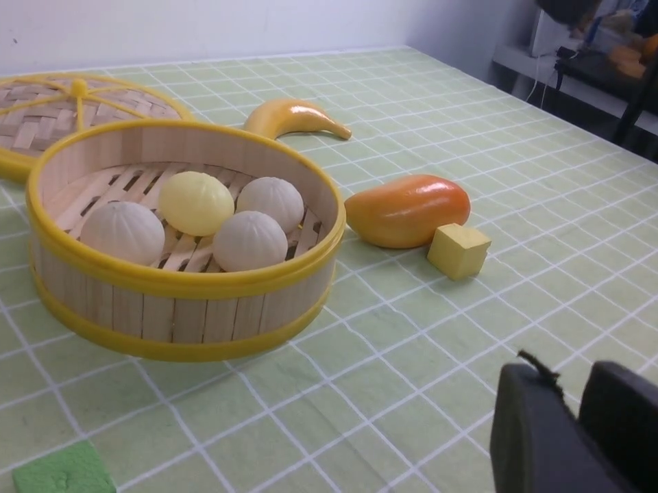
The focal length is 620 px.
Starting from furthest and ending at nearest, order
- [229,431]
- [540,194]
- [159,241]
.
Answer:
[540,194], [159,241], [229,431]

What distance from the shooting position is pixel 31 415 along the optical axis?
33.5 cm

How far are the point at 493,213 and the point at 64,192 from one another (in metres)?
0.411

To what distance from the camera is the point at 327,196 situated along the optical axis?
0.491 m

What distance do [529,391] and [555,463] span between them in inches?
0.71

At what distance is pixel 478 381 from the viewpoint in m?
0.430

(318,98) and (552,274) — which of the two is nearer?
(552,274)

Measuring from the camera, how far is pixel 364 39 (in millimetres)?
1073

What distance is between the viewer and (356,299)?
0.479m

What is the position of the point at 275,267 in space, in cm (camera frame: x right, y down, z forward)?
(-3.3, 1.3, 38.2)

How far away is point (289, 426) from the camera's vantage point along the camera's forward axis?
0.364 meters

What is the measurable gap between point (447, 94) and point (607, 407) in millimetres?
899

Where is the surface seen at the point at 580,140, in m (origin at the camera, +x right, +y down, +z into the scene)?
(0.360, -0.152, 0.897)

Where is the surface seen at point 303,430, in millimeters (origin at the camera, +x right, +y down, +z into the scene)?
(-15, 109, 364)

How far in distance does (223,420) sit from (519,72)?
118.8 cm

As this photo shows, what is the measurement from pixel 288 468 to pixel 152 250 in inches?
6.47

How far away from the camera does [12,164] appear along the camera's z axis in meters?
0.509

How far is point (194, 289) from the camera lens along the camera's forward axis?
36.1 centimetres

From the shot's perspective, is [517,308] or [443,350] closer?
[443,350]

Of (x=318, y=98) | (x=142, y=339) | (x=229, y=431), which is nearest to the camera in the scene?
(x=229, y=431)

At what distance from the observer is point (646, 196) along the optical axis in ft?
2.518

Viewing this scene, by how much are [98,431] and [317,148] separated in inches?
16.99

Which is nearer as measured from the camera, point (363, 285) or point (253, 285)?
point (253, 285)
